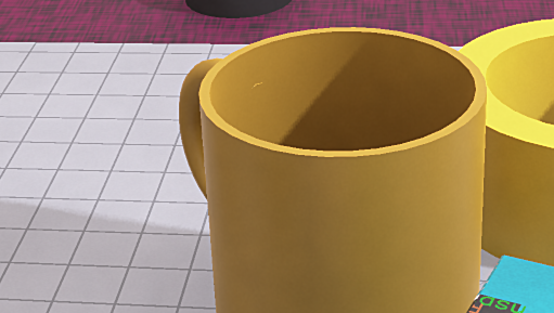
So how far away from us is the mug seen at 338,220 in this picture in cm? Tell me briefly.
Answer: The depth is 34.9 cm.
How far is it from the mug seen at 338,220 over to the point at 317,308 in cm? Tell me briefly.
Answer: About 3.0 cm, straight-line.
The point at 34,309 or the point at 317,308: which one is farther away from the camera? Tell me briefly.
Answer: the point at 34,309
distance from the point at 474,33 to the point at 538,3 in cm? Tell me briefly.
Answer: About 4.6 cm.
